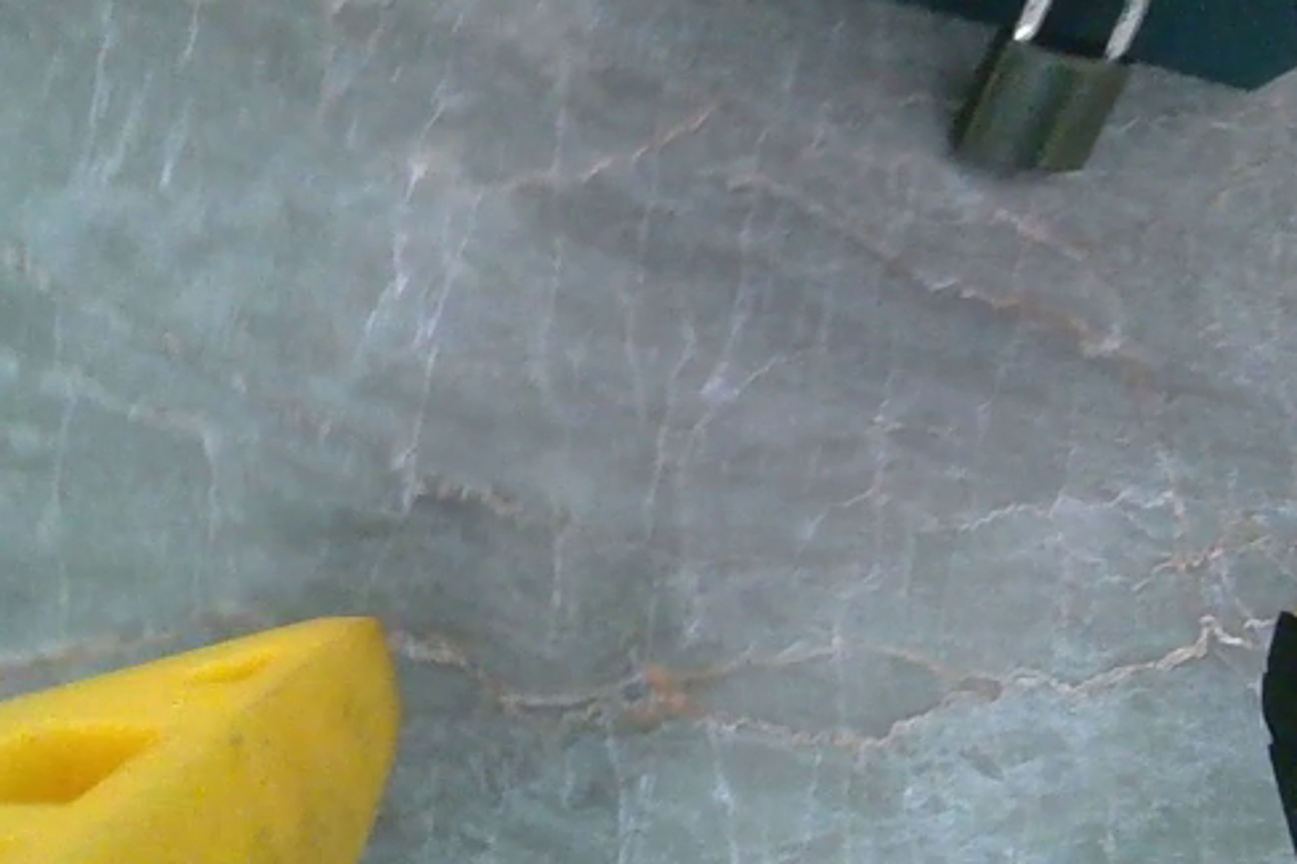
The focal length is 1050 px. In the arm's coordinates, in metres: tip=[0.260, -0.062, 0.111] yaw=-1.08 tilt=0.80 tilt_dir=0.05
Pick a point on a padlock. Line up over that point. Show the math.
Padlock: pixel (1043, 97)
Where the gripper would land: (591, 610)
Gap right in the image ≈ 0.086 m
Gap up in the image ≈ 0.103 m
Image right, in the arm's axes = (cos(yaw), sin(yaw)) = (cos(-1.08), sin(-1.08)) = (0.471, -0.882)
Image up, in the arm's axes = (-sin(yaw), cos(yaw)) = (0.882, 0.471)
Move = gap right × image right + gap up × image up = 0.086 × (0.471, -0.882) + 0.103 × (0.882, 0.471) = (0.131, -0.027) m
Goal = tip + move = (0.260, -0.062) + (0.131, -0.027) = (0.391, -0.089) m
Length of the move = √(0.131² + (-0.027)²) = 0.134 m
Lined up before moving (within 0.02 m)? 0.134 ≥ 0.02, so no
